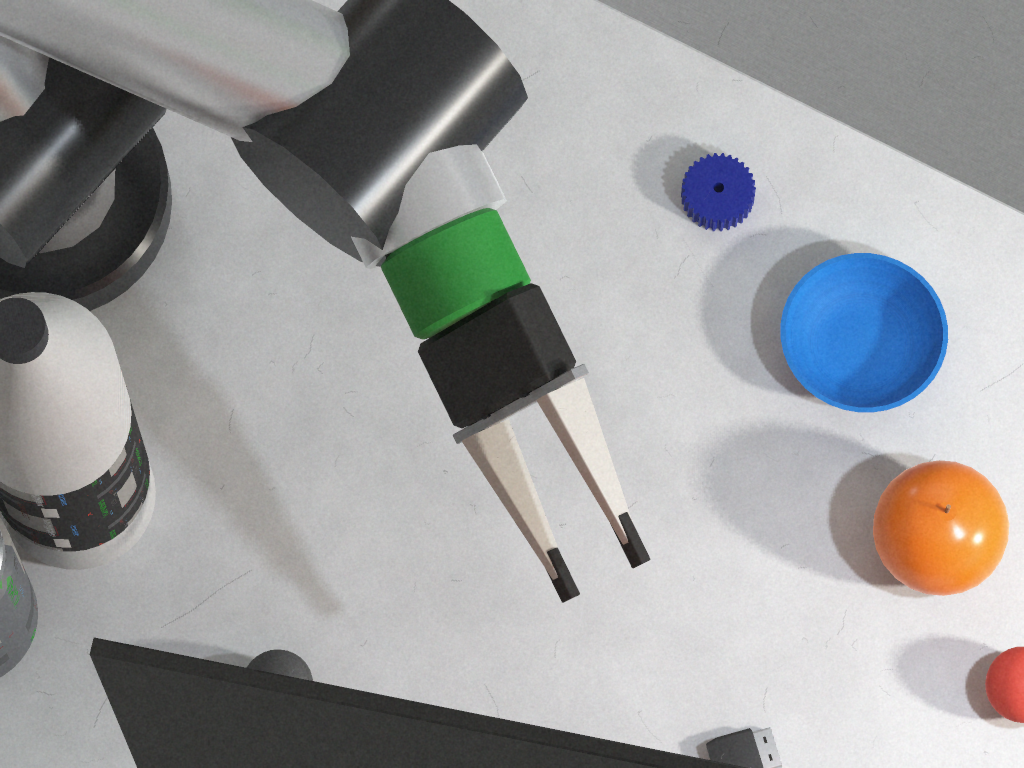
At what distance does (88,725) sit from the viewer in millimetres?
2365

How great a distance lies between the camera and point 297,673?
2337 millimetres

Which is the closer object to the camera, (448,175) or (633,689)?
(448,175)

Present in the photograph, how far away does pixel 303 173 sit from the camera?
2207 millimetres

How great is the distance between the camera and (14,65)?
2259 mm

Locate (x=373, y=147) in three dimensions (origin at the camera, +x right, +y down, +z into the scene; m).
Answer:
(-0.072, -0.123, 2.196)

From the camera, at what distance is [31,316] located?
2109 millimetres

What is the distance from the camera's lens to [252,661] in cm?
234.6

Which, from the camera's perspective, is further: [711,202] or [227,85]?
[711,202]

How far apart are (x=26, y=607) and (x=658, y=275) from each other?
1.358 ft

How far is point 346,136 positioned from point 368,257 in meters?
0.074

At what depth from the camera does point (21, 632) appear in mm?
2336

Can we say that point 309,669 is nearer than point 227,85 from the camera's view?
No

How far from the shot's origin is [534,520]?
2.259m

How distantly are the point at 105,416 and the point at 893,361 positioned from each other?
493 millimetres

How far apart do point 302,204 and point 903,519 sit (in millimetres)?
377

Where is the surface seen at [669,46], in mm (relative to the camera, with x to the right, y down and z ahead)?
(93, -198, 2484)
